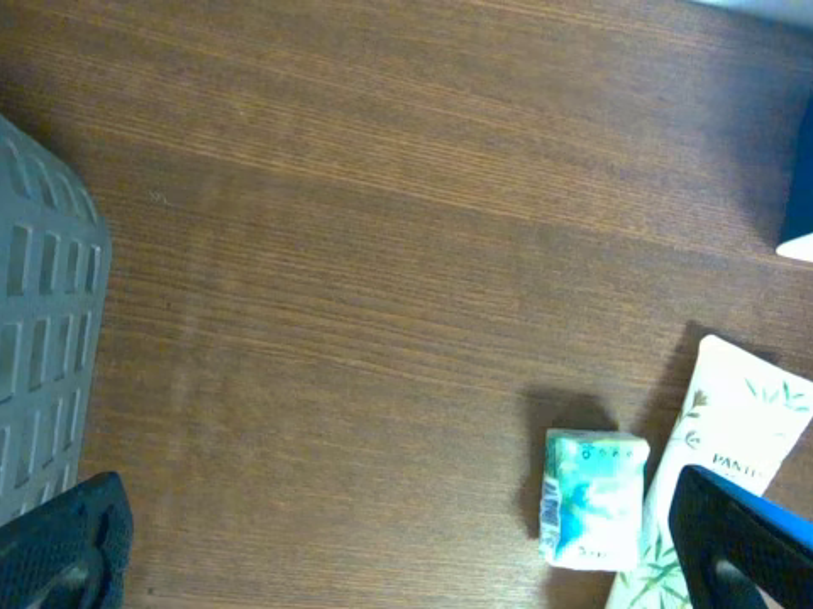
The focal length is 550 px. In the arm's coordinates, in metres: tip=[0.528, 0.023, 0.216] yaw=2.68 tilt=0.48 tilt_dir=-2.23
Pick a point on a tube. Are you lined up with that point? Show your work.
Tube: pixel (751, 405)
Where the gripper would land: (362, 367)
Error right in the picture ≈ 0.220 m
Error up in the picture ≈ -0.019 m
Picture right, in the arm's axes = (cos(yaw), sin(yaw)) = (cos(2.68), sin(2.68)) = (-0.895, 0.445)
Picture up, in the arm's axes = (-sin(yaw), cos(yaw)) = (-0.445, -0.895)
Move = error right × picture right + error up × picture up = 0.220 × (-0.895, 0.445) + (-0.019) × (-0.445, -0.895) = (-0.188, 0.115) m
Target = tip + move = (0.528, 0.023) + (-0.188, 0.115) = (0.340, 0.138) m
Length of the move = √((-0.188)² + 0.115²) = 0.220 m
Lined up (within 0.02 m)? 0.220 ≥ 0.02, so no
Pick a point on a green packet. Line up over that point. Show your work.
Green packet: pixel (593, 476)
Where the gripper would land: (362, 367)
Error right in the picture ≈ 0.125 m
Error up in the picture ≈ -0.056 m
Picture right, in the arm's axes = (cos(yaw), sin(yaw)) = (cos(2.68), sin(2.68)) = (-0.895, 0.445)
Picture up, in the arm's axes = (-sin(yaw), cos(yaw)) = (-0.445, -0.895)
Move = error right × picture right + error up × picture up = 0.125 × (-0.895, 0.445) + (-0.056) × (-0.445, -0.895) = (-0.087, 0.106) m
Target = tip + move = (0.528, 0.023) + (-0.087, 0.106) = (0.441, 0.129) m
Length of the move = √((-0.087)² + 0.106²) = 0.137 m
Already lined up (within 0.02 m)? 0.137 ≥ 0.02, so no
